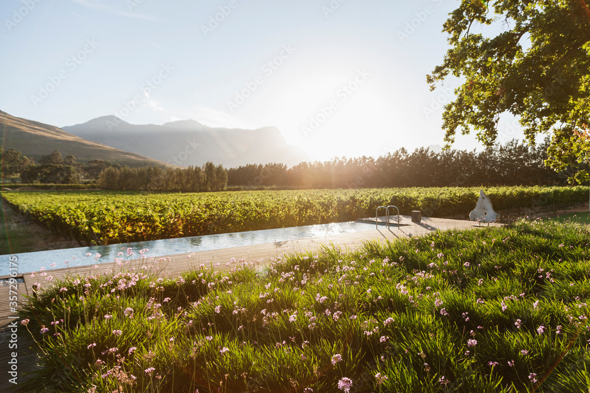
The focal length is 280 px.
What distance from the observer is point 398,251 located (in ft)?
17.1

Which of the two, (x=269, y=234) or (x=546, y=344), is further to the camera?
(x=269, y=234)

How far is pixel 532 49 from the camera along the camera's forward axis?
11.7 meters

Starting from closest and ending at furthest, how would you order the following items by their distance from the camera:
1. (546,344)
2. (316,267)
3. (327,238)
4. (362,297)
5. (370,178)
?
(546,344) → (362,297) → (316,267) → (327,238) → (370,178)

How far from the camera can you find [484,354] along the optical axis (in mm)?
2318

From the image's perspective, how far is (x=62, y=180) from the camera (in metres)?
65.0

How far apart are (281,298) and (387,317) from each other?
1245 millimetres

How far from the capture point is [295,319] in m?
2.80

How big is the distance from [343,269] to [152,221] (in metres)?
7.28

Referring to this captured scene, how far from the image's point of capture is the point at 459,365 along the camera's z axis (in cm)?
211

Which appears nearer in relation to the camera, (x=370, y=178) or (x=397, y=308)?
(x=397, y=308)

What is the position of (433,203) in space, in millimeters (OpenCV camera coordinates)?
(7978, 408, 16250)

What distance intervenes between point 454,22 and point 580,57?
4566 mm

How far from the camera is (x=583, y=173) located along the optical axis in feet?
43.5

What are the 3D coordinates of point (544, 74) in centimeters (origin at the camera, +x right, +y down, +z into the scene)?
(864, -422, 974)

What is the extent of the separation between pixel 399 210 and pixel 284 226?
25.0ft

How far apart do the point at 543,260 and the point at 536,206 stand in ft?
75.6

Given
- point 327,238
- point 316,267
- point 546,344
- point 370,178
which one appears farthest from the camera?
point 370,178

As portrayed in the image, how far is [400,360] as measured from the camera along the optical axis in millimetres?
2203

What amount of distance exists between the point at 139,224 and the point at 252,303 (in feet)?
23.3

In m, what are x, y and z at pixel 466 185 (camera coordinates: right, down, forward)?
(25.01, -1.55, 41.12)

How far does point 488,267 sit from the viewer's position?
426 cm

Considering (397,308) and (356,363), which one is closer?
(356,363)
